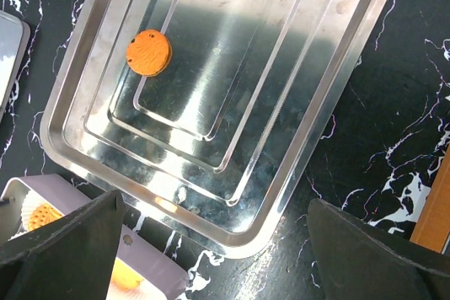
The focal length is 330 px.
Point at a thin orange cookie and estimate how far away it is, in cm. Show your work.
Position in the image: (149, 53)
Edges: (136, 72), (162, 34)
Size in the image = √((162 - 136)² + (72 - 34)²) = 46 px
Real size ≈ 4.3 cm
Distance from the camera = focal length × real size / size in the image = 330 × 4.3 / 46 = 30.8 cm
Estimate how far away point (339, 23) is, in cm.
27.0
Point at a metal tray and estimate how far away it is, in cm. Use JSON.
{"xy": [206, 142], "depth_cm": 30.5}
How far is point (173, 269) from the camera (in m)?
0.307
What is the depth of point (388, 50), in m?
0.262
